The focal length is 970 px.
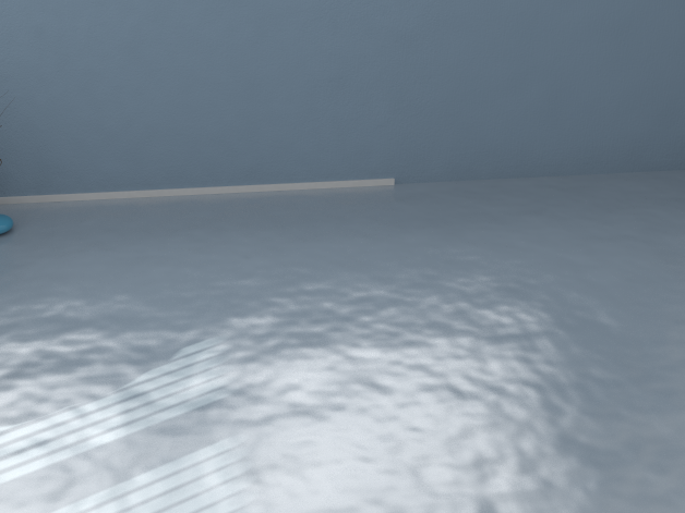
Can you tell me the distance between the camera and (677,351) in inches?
214

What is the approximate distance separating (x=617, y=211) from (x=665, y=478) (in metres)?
3.02

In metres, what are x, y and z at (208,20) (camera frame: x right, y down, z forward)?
(-0.93, -1.64, 6.60)

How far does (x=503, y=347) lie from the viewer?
5.39 metres

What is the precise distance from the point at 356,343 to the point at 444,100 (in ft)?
8.46

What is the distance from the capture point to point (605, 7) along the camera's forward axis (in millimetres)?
7163

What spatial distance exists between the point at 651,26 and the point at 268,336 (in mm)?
3973

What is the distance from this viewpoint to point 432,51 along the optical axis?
704cm

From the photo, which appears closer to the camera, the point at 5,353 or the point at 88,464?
the point at 88,464

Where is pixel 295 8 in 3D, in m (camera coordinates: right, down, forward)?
(-0.33, -1.74, 6.69)

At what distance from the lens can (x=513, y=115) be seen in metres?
7.40

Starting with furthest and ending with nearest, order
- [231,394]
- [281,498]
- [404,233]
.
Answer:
[404,233] > [231,394] > [281,498]

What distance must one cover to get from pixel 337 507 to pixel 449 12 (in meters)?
4.02

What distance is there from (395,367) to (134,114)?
2873 mm

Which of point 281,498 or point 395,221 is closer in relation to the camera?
point 281,498

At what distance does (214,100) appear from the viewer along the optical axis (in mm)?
6864

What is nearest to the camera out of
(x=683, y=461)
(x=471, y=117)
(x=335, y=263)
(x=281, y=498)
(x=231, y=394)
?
(x=281, y=498)

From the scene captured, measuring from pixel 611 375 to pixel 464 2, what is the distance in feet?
9.98

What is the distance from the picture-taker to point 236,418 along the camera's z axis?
4713mm

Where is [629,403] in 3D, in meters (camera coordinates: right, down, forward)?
(1.43, 0.73, 4.97)

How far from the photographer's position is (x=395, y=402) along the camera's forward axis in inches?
192

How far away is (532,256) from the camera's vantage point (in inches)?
253

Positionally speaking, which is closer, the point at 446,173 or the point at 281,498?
the point at 281,498
